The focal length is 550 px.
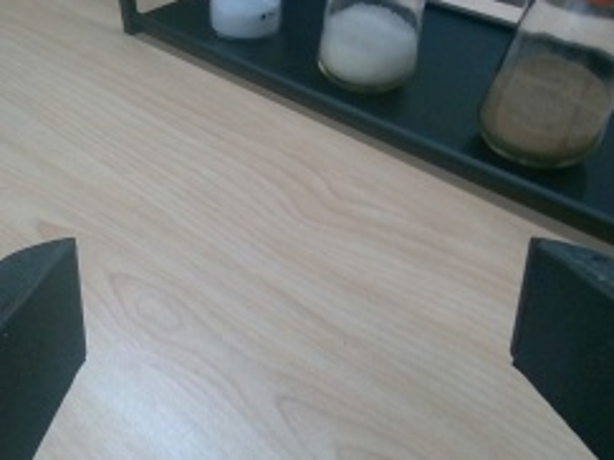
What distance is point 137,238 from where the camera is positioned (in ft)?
0.864

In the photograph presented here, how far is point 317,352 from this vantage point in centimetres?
22.9

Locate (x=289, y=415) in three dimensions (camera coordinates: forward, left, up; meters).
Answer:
(0.209, 0.007, -0.070)

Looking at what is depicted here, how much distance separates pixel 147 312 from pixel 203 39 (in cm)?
25.9

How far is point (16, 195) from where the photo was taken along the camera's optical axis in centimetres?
27.2

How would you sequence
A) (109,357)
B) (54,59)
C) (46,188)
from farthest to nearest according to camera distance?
1. (54,59)
2. (46,188)
3. (109,357)

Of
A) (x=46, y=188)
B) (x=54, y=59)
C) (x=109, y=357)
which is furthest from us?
(x=54, y=59)

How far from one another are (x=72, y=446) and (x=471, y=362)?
159mm

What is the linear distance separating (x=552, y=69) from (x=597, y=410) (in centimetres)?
24.8

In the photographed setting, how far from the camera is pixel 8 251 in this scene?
0.247 m

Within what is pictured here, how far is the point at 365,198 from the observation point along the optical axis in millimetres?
304

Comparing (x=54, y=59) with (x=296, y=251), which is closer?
(x=296, y=251)

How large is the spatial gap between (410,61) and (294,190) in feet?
0.427

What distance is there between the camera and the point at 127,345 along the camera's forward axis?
22.0 centimetres

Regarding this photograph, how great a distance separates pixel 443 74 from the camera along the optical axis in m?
0.401

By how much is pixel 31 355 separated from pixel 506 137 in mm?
296

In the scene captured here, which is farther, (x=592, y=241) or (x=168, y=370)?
(x=592, y=241)

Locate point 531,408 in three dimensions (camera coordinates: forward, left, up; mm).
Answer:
(223, -87, -70)

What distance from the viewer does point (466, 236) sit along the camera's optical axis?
0.947 feet

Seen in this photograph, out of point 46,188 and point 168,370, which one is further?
point 46,188

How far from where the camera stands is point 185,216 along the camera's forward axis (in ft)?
0.916

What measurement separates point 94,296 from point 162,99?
0.543 feet

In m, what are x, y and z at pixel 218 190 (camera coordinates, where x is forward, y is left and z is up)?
(0.296, 0.049, 0.021)
